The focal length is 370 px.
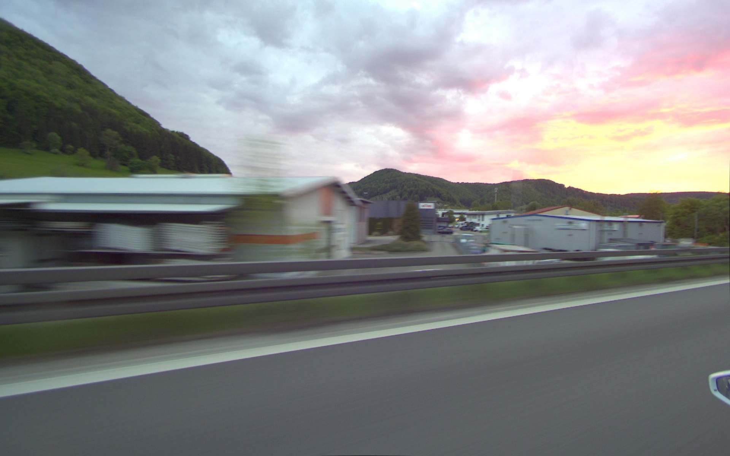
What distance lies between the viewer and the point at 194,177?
122 ft

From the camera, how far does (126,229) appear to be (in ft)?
71.0

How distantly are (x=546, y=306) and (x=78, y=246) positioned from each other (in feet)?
83.1

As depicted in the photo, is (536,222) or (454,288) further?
(536,222)

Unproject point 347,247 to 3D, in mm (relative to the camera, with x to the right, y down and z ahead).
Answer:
(-2384, 1853, 44147)

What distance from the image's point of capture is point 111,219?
2314 centimetres

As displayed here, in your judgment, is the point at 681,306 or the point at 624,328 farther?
the point at 681,306

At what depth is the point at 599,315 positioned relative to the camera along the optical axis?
6.70 meters

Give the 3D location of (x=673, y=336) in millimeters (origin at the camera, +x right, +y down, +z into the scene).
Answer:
(4477, 1485, 5484)

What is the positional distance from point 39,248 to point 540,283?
97.9ft

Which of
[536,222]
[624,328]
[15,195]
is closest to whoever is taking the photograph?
[624,328]

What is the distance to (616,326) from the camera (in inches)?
237

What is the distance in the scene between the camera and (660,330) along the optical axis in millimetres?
5768

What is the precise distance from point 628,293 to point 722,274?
7534mm

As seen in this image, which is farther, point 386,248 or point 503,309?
point 386,248

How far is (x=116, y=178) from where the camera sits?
1523 inches

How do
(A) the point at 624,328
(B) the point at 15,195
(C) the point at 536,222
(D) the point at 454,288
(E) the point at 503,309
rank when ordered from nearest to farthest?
(A) the point at 624,328 < (E) the point at 503,309 < (D) the point at 454,288 < (B) the point at 15,195 < (C) the point at 536,222

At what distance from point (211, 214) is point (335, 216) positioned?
17.9m

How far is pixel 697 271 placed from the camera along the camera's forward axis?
1300 cm

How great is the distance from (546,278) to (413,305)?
3.98 metres

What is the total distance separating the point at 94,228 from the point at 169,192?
15.2ft

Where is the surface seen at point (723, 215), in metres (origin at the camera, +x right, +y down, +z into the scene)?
(70.74, -2.88, 74.39)

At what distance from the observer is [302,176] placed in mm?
35964
